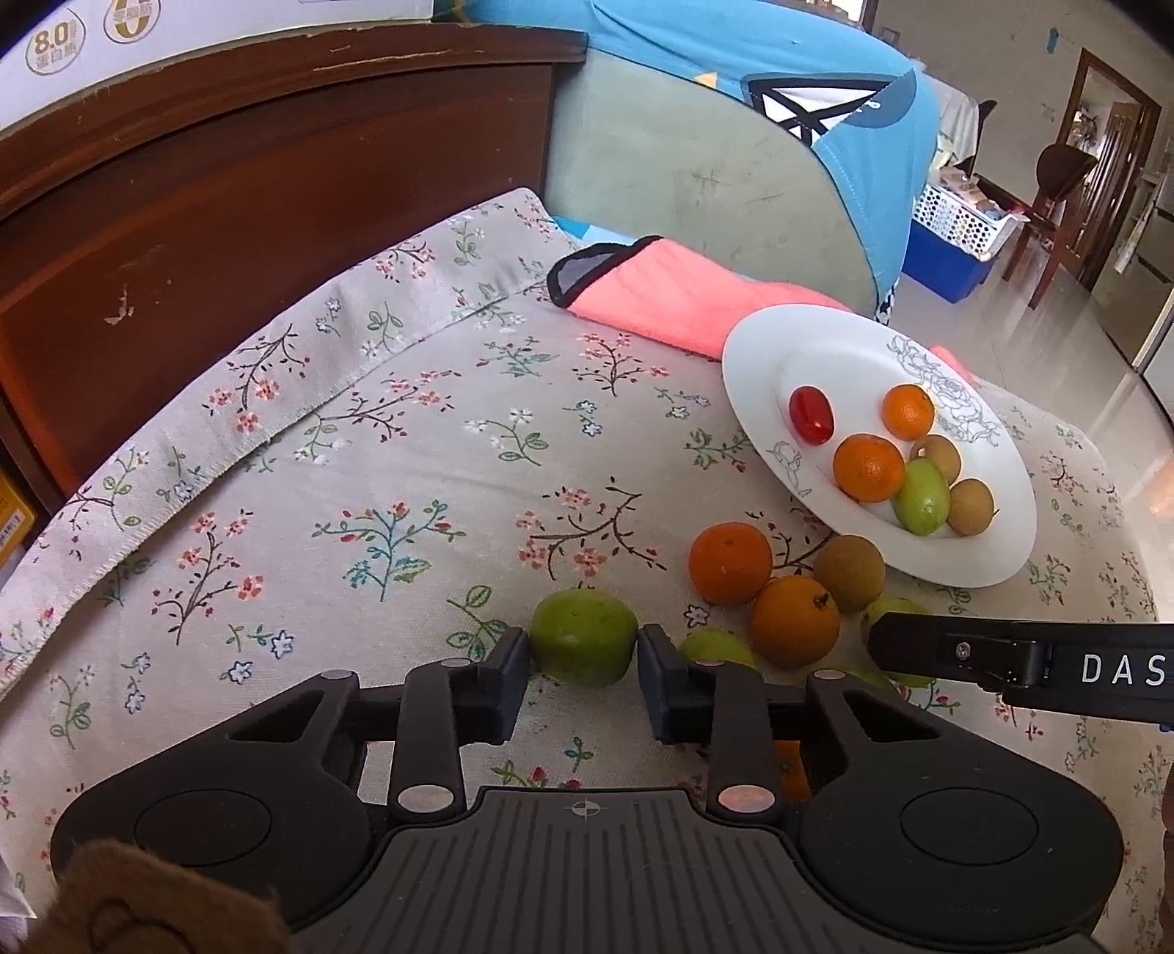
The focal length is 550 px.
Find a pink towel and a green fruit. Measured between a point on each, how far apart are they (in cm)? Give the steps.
Pink towel: at (661, 294), depth ≈ 29.5 cm
Green fruit: at (584, 637), depth ≈ 14.1 cm
Offset across the image ≈ 16.1 cm
Depth offset = 29.5 - 14.1 = 15.4 cm
Distance = sqrt(offset across the image^2 + depth offset^2) = sqrt(16.1^2 + 15.4^2) = 22.3 cm
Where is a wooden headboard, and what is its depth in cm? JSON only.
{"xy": [221, 221], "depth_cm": 18.0}
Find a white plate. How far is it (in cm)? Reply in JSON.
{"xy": [756, 346], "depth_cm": 27.7}
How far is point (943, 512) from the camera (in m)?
0.207
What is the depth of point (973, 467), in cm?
25.9
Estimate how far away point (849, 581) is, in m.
0.182
